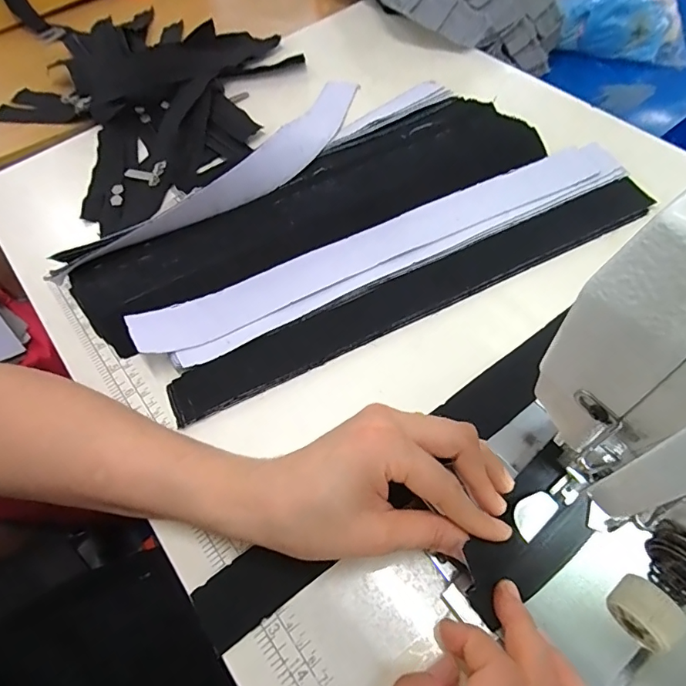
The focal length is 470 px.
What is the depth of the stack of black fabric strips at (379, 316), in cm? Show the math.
Opposite edges: (170, 405), (643, 190)
True size ≈ 39.4 cm
Size in the image = √((643 - 170)² + (405 - 190)²) = 520 px
Distance = focal length × true size / size in the image = 470 × 39.4 / 520 = 35.6 cm
